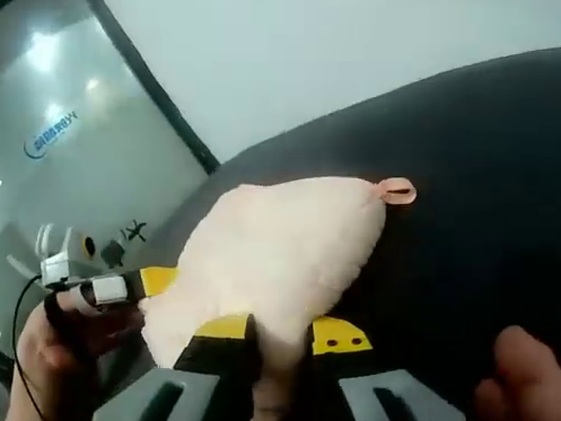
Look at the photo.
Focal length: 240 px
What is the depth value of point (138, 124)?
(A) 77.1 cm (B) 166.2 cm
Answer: (A)
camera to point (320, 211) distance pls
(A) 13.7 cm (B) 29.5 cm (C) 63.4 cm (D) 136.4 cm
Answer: (A)
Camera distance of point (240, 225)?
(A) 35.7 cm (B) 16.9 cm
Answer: (B)
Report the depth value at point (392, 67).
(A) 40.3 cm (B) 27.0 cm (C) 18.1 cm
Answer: (A)
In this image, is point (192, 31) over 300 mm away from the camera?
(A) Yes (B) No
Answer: (A)
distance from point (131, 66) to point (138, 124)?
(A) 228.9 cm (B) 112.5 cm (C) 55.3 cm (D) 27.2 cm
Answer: (D)
